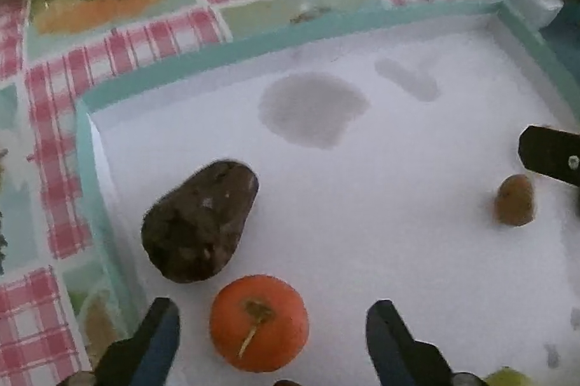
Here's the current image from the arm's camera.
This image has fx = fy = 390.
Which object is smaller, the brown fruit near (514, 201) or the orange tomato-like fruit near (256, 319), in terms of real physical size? the brown fruit
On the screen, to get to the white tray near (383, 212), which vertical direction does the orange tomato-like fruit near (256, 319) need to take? up
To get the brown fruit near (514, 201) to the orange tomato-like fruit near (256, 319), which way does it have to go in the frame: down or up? down
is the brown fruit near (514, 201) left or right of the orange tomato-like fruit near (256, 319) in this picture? right
